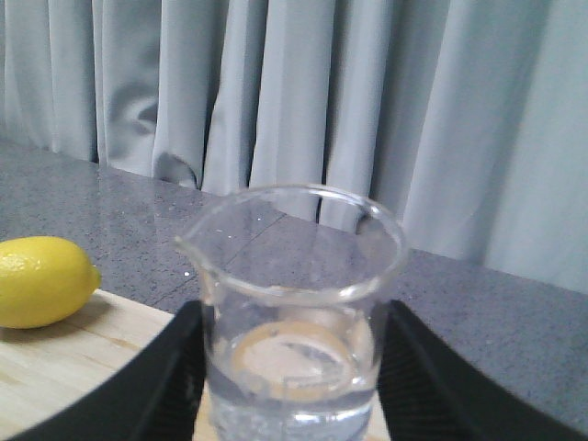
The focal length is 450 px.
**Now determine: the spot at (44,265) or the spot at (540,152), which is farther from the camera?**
the spot at (540,152)

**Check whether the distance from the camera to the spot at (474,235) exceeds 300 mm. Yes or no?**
yes

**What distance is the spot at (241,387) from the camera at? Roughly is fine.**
approx. 97 mm

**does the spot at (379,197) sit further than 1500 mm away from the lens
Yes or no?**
no

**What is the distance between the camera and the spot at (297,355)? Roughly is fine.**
approx. 99 mm

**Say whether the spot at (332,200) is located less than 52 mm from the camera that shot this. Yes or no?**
no

